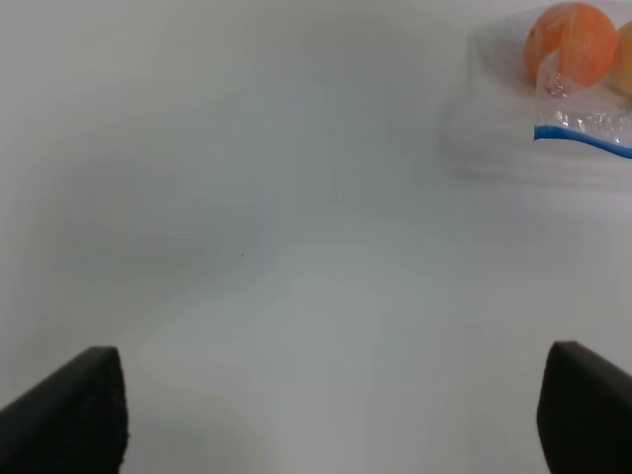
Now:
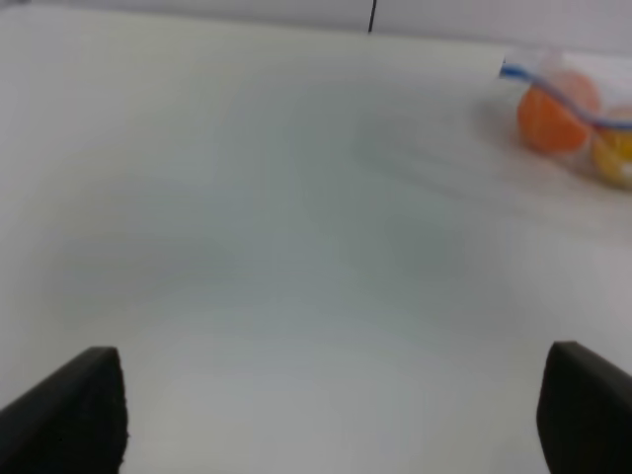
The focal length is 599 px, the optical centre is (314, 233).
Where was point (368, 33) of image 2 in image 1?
out of view
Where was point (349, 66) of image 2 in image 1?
out of view
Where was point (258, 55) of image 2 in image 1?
out of view
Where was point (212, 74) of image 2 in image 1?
out of view
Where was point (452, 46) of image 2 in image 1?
out of view
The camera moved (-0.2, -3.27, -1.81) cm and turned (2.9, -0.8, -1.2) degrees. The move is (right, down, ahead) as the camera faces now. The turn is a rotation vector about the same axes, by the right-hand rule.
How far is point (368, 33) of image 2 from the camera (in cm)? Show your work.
Same point in image 1: out of view, so can't triangulate
Depth by eye ≈ 63.0 cm
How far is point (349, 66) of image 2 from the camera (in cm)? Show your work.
Same point in image 1: out of view, so can't triangulate
Depth by eye ≈ 54.5 cm
